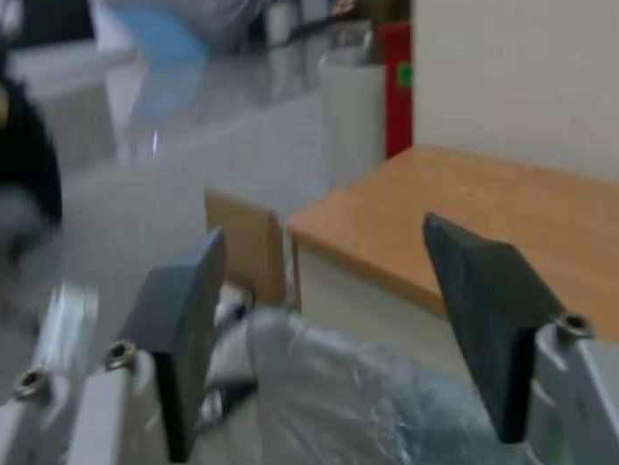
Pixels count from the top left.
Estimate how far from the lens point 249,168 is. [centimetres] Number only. 217.2
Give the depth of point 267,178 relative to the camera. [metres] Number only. 2.039
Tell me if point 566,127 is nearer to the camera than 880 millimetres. Yes
